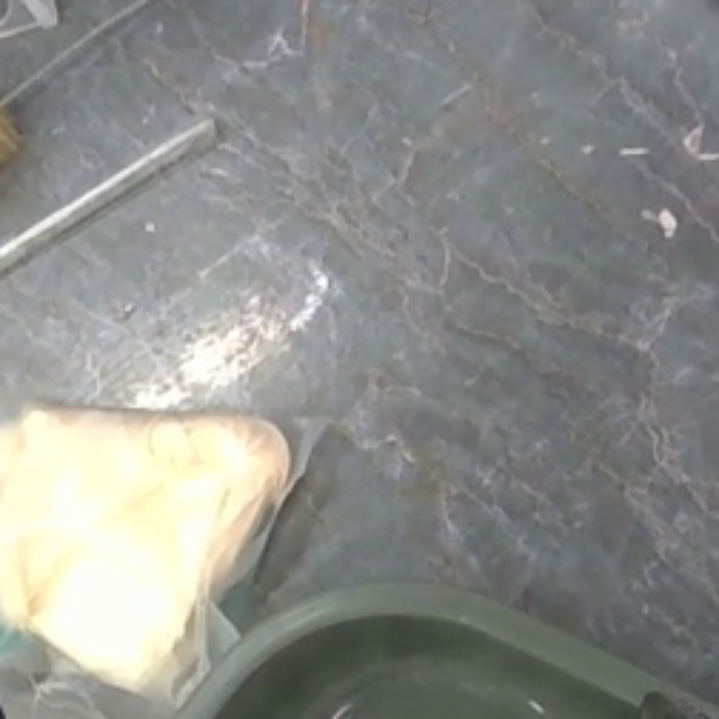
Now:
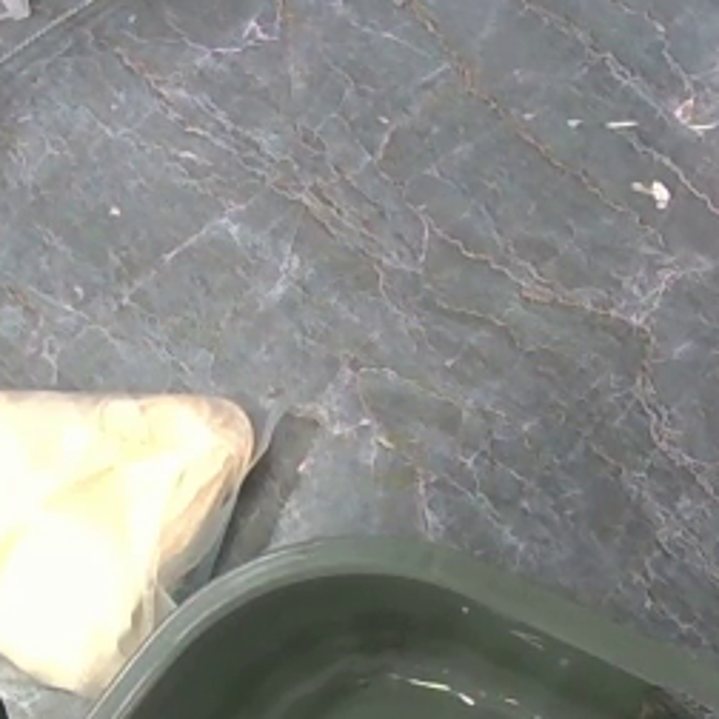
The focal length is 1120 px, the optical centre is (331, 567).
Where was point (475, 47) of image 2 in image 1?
[494, 68]
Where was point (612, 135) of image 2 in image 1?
[623, 162]
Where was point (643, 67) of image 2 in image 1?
[655, 93]
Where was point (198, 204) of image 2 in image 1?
[229, 221]
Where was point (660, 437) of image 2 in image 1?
[661, 457]
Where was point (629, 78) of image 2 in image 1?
[641, 105]
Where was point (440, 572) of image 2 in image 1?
[471, 614]
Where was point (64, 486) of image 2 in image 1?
[118, 506]
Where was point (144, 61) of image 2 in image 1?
[173, 74]
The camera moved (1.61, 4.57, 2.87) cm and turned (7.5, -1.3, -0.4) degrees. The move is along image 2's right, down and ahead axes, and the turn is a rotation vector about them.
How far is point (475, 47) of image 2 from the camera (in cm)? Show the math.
In image 1: (494, 68)
Lens distortion: small
With the camera's turn undone = (494, 68) rotated by (-7.5, 1.3, 0.4) degrees = (515, 235)
Disparity in y = 235 - 47 = 188 px
Pixels from centre = 235 - 567 = -332 px
Depth = (focal length * move down - pixels from centre * move ahead) / disparity = (1120 * 4.57 - (-332) * 2.87) / 188 = (5118.4 - (-952.84)) / 188 = 6071.24 / 188 = 32.3 cm
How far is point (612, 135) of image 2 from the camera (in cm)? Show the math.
In image 1: (623, 162)
Lens distortion: small
With the camera's turn undone = (623, 162) rotated by (-7.5, 1.3, 0.4) degrees = (641, 321)
Disparity in y = 321 - 135 = 186 px
Pixels from centre = 321 - 567 = -246 px
Depth = (focal length * move down - pixels from centre * move ahead) / disparity = (1120 * 4.57 - (-246) * 2.87) / 186 = (5118.4 - (-706.02)) / 186 = 5824.42 / 186 = 31.3 cm
